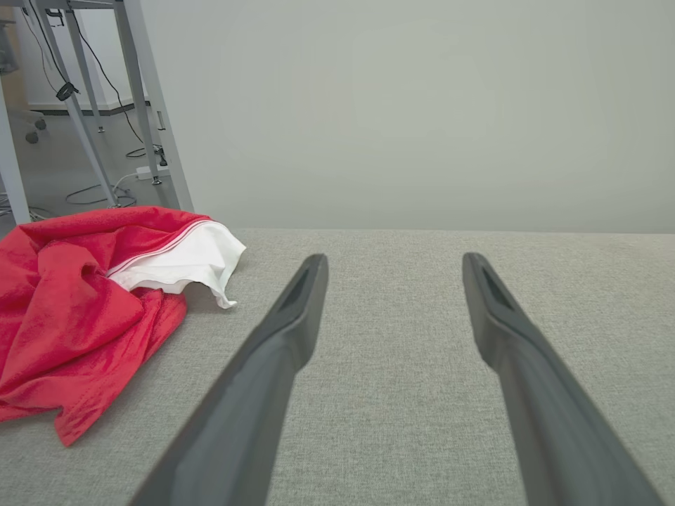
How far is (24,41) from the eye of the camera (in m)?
2.410

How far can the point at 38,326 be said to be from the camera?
25.6 cm

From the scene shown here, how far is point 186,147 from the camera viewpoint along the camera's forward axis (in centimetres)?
70.1

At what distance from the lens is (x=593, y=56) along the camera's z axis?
0.483 metres

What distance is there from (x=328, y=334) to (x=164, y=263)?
0.589ft

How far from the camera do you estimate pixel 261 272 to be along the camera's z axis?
387 mm

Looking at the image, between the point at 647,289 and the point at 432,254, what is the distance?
23.5 cm

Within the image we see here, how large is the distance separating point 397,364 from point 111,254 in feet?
0.960

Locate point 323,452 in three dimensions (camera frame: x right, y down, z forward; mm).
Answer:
(-9, 127, 223)

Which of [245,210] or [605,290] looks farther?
[245,210]

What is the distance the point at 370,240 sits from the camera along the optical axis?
0.444 metres

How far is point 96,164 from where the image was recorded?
1336 millimetres

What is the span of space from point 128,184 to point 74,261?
1.567m

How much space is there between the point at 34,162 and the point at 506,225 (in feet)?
7.825

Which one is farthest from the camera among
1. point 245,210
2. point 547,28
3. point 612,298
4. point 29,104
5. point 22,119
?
point 29,104

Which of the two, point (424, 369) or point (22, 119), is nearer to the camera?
point (424, 369)

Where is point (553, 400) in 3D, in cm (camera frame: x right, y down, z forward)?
(3.9, 2.7, 5.8)

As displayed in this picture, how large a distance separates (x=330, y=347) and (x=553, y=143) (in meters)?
0.558

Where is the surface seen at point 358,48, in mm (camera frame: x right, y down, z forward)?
(35, -334, 544)

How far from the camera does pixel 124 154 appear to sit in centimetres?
200.0

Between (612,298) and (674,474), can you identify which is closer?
(674,474)

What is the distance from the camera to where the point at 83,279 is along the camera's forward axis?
28.1 cm

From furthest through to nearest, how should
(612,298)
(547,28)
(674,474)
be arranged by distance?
(547,28) > (612,298) > (674,474)
